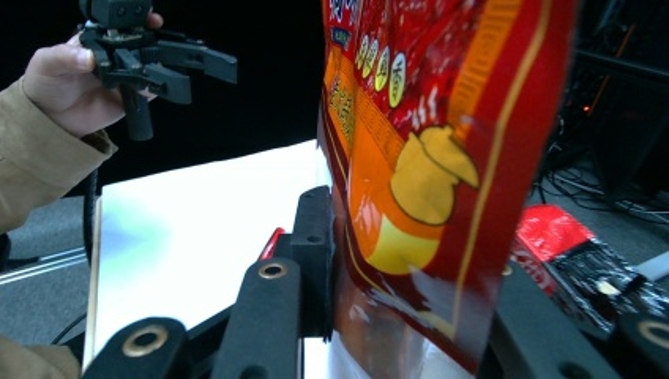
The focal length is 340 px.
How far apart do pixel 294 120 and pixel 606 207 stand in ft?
4.948

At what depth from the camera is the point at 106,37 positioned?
0.309 meters

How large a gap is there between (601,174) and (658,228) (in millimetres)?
314

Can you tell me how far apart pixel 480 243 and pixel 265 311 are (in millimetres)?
39

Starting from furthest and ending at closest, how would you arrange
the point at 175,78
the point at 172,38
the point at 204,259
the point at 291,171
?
the point at 291,171, the point at 204,259, the point at 172,38, the point at 175,78

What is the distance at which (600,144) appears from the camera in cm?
174.6

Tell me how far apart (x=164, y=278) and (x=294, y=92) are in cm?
109.4

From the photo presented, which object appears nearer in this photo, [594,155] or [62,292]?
[62,292]

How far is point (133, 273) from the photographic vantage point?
0.413m

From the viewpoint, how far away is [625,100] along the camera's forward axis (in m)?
1.590

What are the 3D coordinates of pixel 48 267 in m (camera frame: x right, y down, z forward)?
(-1.042, 0.285, 1.241)

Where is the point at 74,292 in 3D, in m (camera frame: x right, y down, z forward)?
(-0.898, 0.359, 1.180)

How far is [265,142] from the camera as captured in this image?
143.5 centimetres

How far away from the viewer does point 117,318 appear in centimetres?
36.6

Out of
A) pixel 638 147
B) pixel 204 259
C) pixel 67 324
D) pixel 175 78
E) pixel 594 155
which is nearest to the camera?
pixel 175 78

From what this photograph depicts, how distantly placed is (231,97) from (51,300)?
36.51 inches

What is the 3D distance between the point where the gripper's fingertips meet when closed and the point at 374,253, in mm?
49

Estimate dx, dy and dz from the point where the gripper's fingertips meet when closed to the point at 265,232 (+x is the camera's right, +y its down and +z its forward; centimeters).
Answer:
(-10.3, 5.3, 36.2)

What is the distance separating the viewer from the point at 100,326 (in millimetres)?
358

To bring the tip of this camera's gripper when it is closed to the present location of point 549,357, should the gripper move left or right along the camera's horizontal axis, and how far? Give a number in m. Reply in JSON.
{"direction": "right", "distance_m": 0.023}

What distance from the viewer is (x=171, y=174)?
0.578 meters

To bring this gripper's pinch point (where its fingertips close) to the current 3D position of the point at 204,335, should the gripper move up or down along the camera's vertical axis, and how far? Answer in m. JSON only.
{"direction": "down", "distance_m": 0.021}

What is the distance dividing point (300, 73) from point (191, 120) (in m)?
0.453

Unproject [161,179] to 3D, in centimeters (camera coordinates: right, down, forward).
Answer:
(-28.5, -1.7, 56.7)

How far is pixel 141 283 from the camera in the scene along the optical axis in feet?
1.319

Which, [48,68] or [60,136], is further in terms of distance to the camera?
[60,136]
